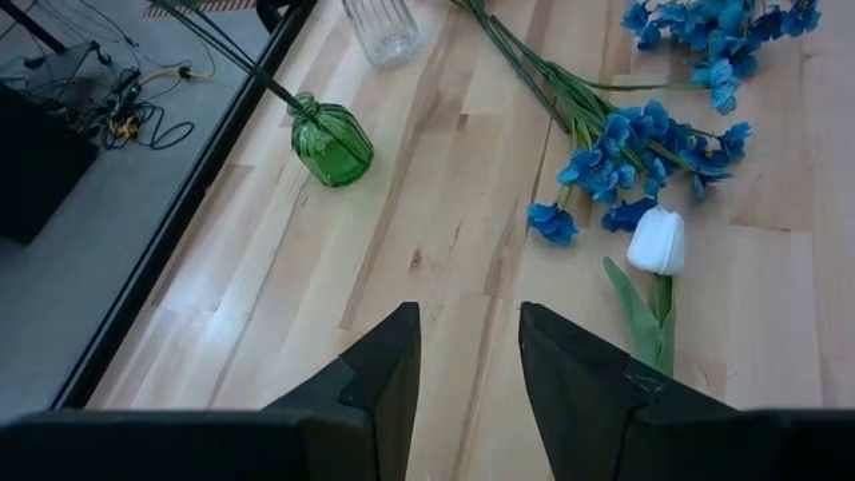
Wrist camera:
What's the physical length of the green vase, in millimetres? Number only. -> 88
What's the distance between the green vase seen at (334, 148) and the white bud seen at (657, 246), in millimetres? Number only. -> 271
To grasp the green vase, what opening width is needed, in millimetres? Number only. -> 59
